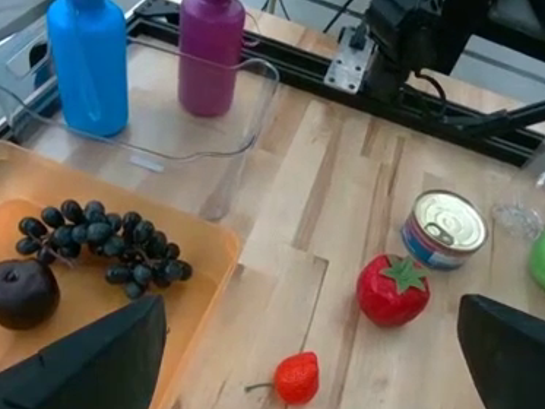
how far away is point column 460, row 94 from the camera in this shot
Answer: Looks like 75.8 cm.
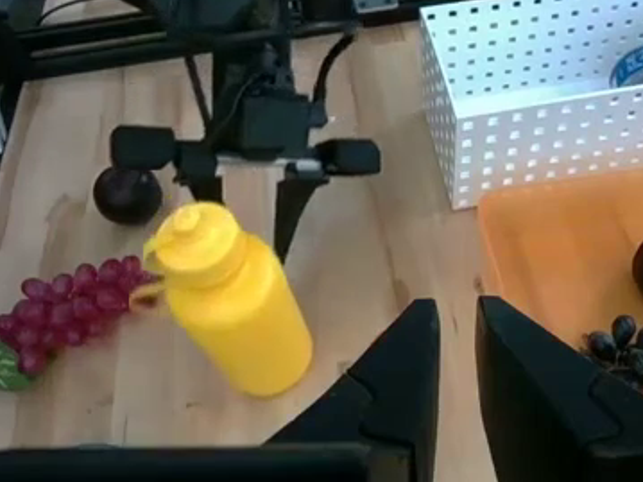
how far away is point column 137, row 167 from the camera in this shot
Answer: Looks like 39.7 cm.
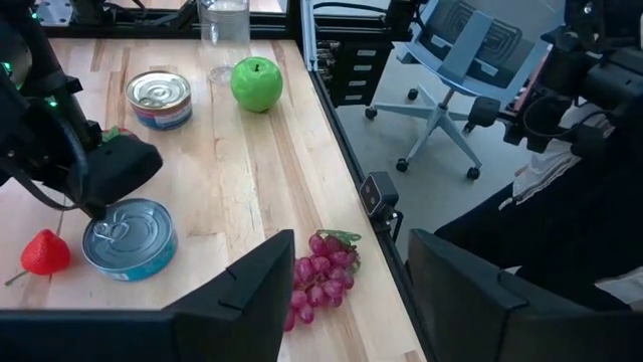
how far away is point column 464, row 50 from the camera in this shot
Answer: Looks like 127.6 cm.
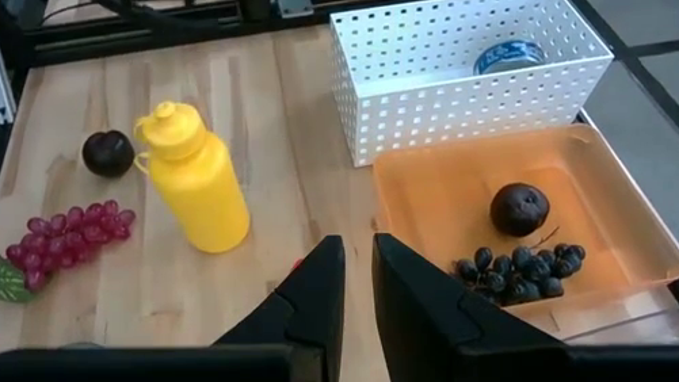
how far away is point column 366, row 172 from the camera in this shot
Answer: Looks like 54.1 cm.
